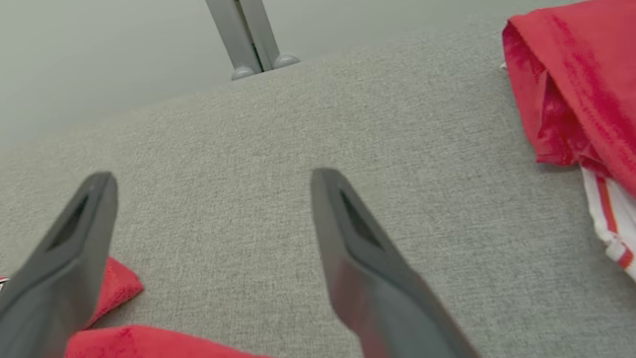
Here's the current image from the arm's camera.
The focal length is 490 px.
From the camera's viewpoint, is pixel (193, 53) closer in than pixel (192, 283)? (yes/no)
No.
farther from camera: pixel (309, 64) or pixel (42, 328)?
Pixel (309, 64).
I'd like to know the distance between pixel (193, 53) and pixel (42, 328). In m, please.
0.714 meters.
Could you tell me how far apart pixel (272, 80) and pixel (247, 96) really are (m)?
0.028 meters.
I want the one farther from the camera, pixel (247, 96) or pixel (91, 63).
Pixel (91, 63).
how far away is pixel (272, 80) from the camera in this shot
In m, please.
0.423 meters.
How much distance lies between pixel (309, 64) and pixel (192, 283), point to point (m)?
0.243 meters.
